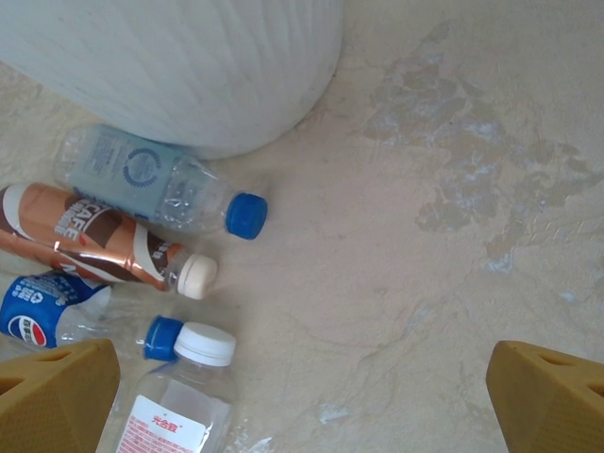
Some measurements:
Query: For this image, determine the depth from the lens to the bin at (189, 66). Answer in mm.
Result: 180 mm
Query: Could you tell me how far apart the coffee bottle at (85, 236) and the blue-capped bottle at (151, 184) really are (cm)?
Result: 5.9 cm
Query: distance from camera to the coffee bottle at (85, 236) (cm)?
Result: 25.8 cm
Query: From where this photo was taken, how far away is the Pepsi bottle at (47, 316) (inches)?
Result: 9.5 in
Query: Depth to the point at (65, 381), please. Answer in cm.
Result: 7.6 cm
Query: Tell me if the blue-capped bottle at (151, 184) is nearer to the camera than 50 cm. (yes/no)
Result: yes
